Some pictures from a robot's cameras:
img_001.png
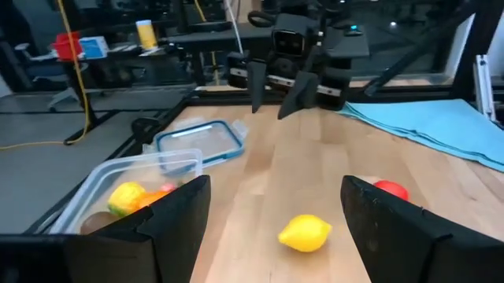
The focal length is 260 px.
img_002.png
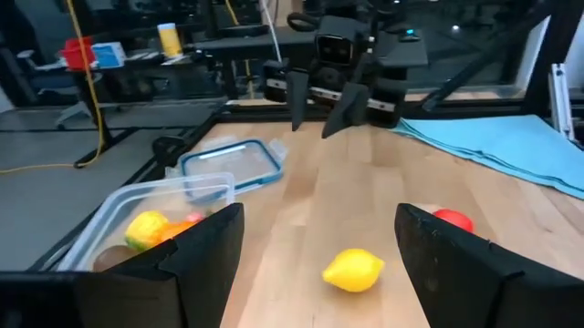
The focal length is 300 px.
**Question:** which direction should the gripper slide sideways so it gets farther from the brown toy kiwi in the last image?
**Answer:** right

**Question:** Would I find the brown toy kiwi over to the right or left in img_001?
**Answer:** left

